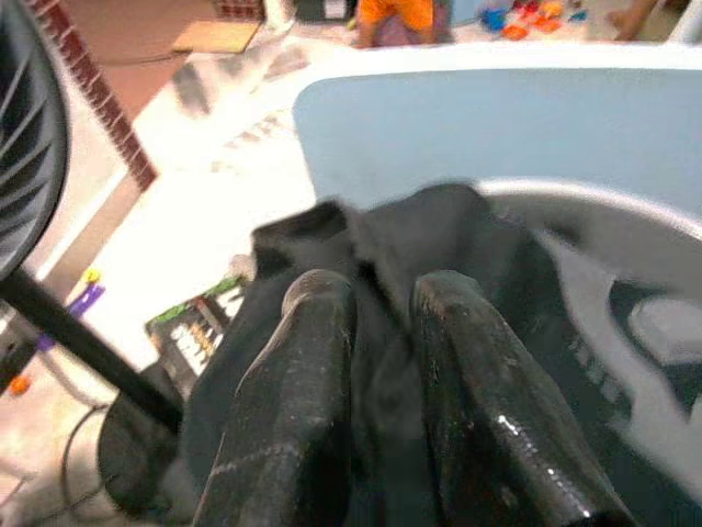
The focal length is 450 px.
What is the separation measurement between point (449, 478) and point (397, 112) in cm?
31.5

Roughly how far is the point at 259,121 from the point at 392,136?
103.8 cm

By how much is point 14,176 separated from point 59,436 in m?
0.745

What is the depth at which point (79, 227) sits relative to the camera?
994 millimetres

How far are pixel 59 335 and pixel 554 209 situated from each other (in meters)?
0.563

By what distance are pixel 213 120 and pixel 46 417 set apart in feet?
2.853

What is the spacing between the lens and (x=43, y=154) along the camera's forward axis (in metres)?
0.276

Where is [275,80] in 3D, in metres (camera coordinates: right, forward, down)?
(-0.248, 1.411, -0.580)

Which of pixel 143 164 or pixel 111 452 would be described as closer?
pixel 111 452

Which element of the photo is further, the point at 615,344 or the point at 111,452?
the point at 111,452

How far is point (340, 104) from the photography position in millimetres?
345

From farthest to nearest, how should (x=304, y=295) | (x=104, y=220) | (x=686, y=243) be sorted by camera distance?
(x=104, y=220) → (x=686, y=243) → (x=304, y=295)

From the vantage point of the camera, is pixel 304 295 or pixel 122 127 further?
pixel 122 127

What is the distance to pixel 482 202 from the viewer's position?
256 millimetres

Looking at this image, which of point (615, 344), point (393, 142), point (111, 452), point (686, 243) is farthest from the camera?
point (111, 452)

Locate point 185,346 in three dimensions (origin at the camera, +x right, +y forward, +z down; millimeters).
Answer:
(-275, 728, 136)

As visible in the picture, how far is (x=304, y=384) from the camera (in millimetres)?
60

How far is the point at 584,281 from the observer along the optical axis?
242 millimetres

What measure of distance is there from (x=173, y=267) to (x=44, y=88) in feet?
2.610

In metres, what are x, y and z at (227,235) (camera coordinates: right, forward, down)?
(-0.304, 1.071, -0.067)

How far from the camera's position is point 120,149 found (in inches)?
41.64

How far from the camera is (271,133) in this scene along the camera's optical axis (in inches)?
49.98

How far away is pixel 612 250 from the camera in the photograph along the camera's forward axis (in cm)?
33.3
